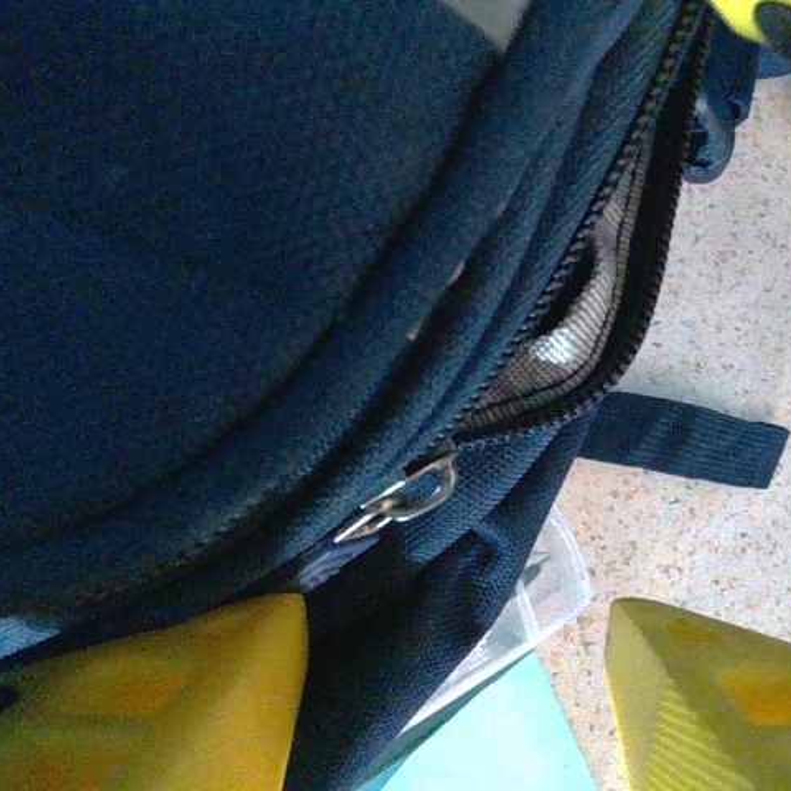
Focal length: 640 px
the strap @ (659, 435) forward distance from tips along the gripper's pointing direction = 124 millimeters.
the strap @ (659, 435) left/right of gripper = Right.
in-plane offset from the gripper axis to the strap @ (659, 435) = 70 millimeters right / 40 millimeters down.
